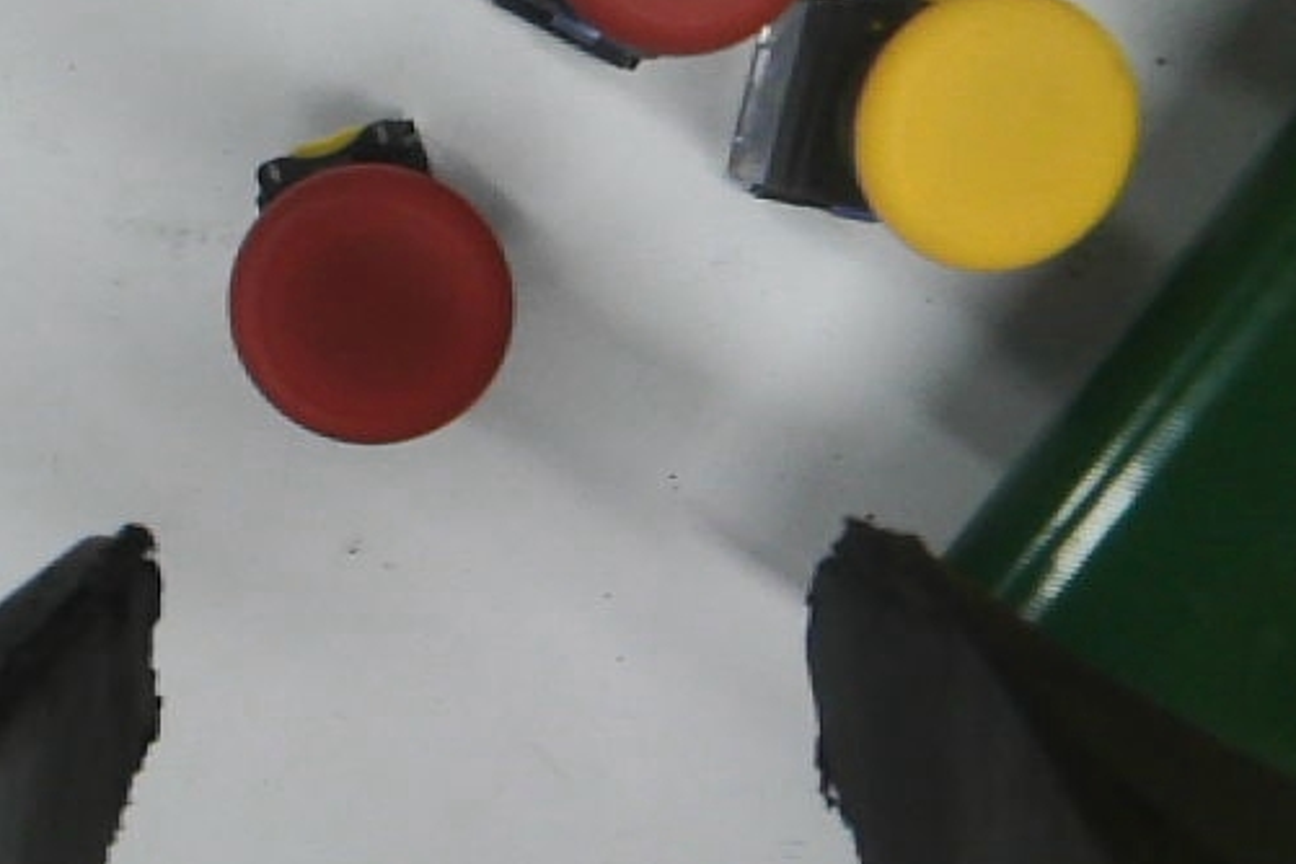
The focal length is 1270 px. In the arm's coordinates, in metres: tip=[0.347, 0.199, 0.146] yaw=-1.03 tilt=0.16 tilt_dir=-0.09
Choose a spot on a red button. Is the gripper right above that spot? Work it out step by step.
Red button: pixel (373, 288)
Going straight down, the gripper lands at: (413, 337)
Error right in the image ~ -0.010 m
Error up in the image ~ 0.025 m
Image right, in the arm's axes = (cos(yaw), sin(yaw)) = (cos(-1.03), sin(-1.03)) = (0.515, -0.857)
Image up, in the arm's axes = (-sin(yaw), cos(yaw)) = (0.857, 0.515)
Move = error right * image right + error up * image up = -0.010 * (0.515, -0.857) + 0.025 * (0.857, 0.515) = (0.016, 0.021) m
Goal = tip + move = (0.347, 0.199) + (0.016, 0.021) = (0.363, 0.220) m
Distance to move = sqrt(0.016**2 + 0.021**2) = 0.026 m
Lined up (within 0.02 m)? 0.026 >= 0.02, so no
